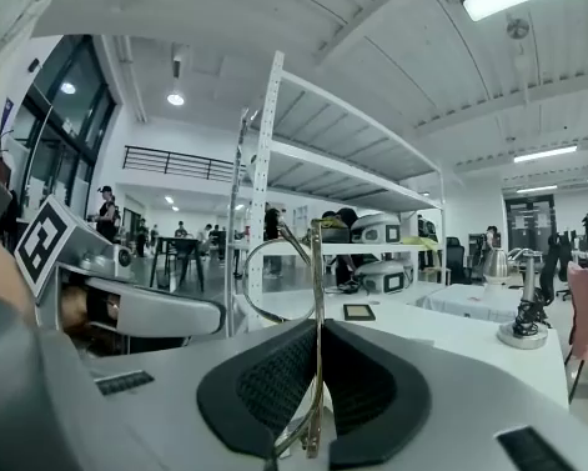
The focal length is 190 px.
From the camera, how far is the spot at [370, 224] in m?
Answer:
roughly 1.38 meters
Identify the one closer to the camera: the spot at [166, 108] or the spot at [448, 302].
Answer:
the spot at [448, 302]
How far is the spot at [403, 58] from where the picture was taken in m?
Answer:
roughly 1.24 meters
Relative to the camera, is the spot at [361, 188] nearer than the spot at [189, 183]? True or false?
Answer:
true
